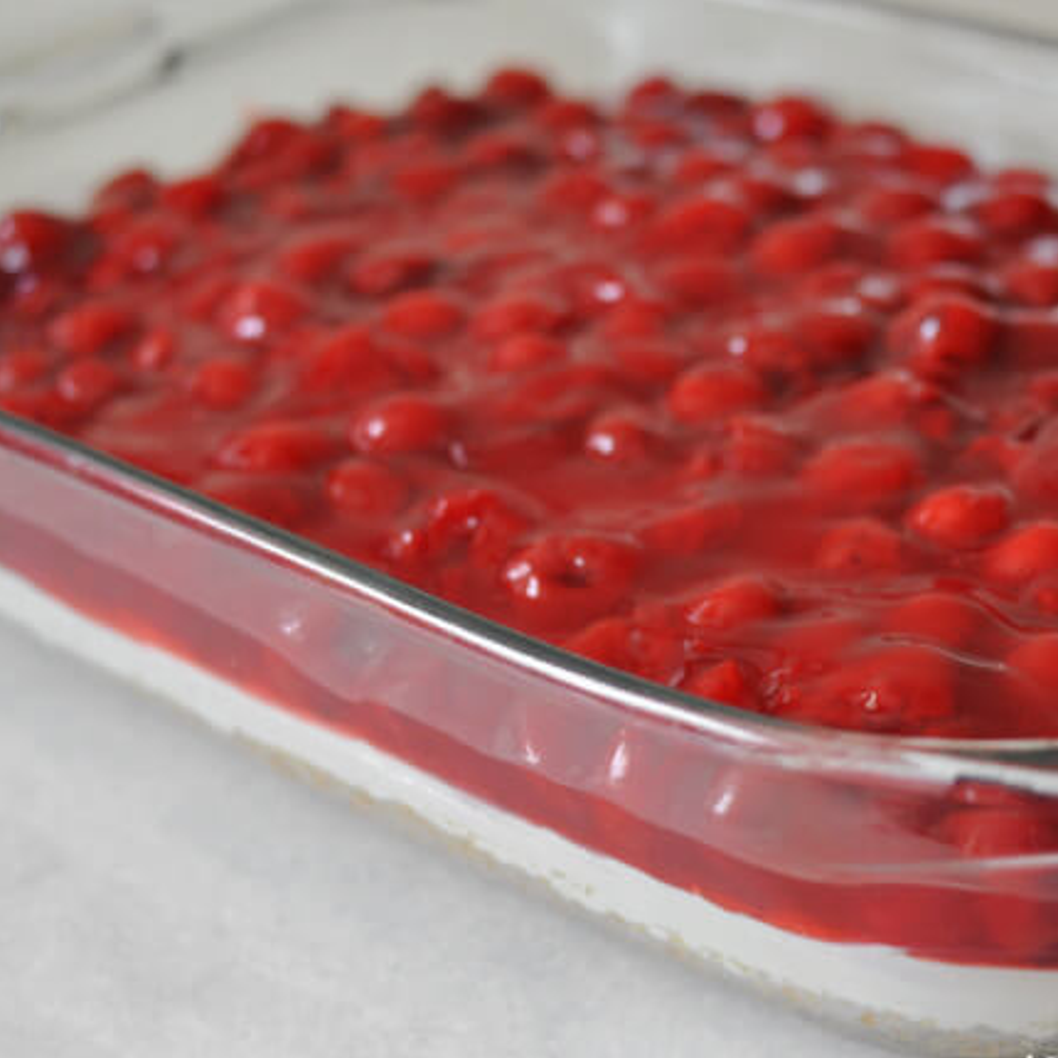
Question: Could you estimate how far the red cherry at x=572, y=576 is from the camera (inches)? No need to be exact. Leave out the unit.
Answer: 16

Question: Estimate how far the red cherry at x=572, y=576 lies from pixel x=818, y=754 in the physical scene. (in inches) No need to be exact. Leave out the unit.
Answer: 3

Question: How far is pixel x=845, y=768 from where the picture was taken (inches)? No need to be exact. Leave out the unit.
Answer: 13

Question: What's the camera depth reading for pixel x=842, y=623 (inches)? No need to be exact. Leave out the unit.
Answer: 15

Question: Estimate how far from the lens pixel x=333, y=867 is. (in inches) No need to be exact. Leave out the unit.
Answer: 17

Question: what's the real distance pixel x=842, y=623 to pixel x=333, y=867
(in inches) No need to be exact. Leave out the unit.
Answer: 3

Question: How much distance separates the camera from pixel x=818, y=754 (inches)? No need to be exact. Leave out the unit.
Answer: 13

